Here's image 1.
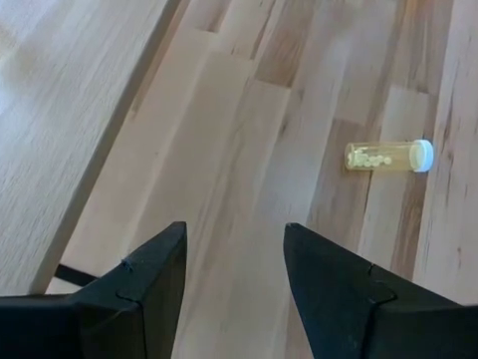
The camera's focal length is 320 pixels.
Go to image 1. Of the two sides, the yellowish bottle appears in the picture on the right.
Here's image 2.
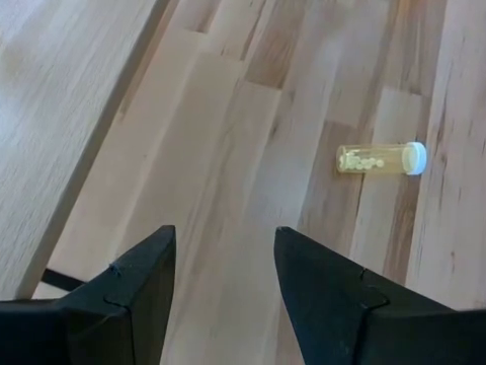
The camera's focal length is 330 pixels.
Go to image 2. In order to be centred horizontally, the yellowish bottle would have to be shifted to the left.
